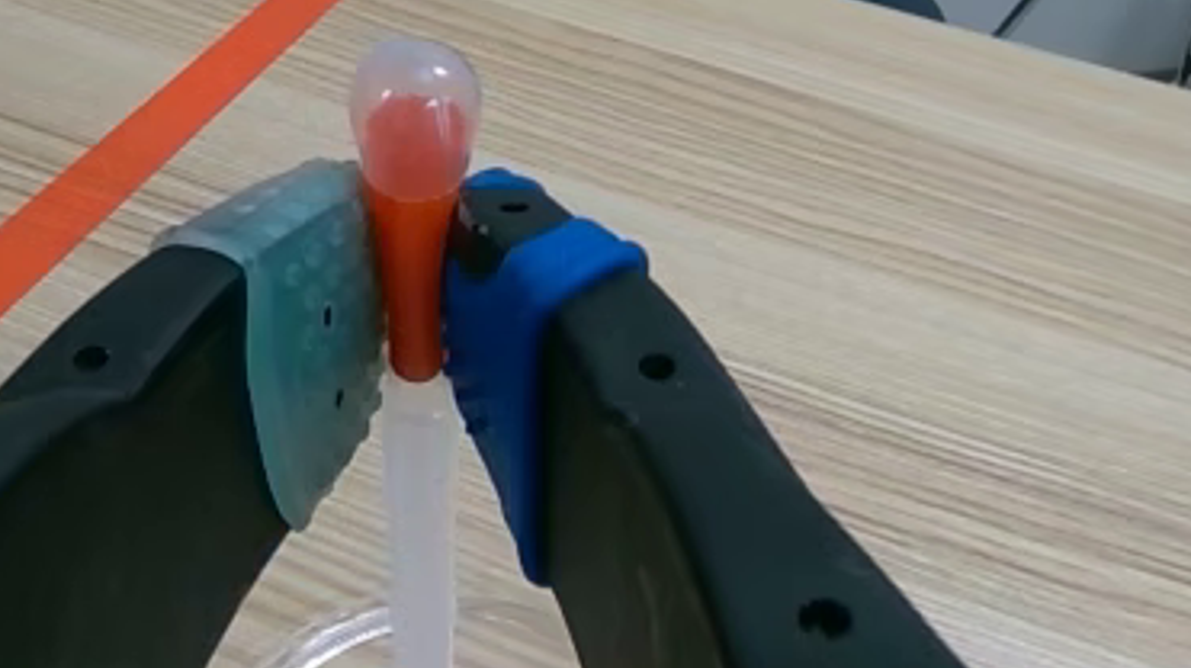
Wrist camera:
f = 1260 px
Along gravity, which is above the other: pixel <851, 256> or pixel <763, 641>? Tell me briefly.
Pixel <763, 641> is higher.
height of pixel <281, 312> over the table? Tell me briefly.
Its height is 13.5 centimeters.
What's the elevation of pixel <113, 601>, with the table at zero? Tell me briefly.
It's 13.3 centimeters up.
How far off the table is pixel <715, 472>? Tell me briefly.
Its height is 14.9 centimeters.
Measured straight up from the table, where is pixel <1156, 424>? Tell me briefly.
It's 0.0 centimeters up.
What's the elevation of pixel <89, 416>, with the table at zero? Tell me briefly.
Its height is 14.5 centimeters.
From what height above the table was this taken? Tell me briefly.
The camera is at 20.7 centimeters.
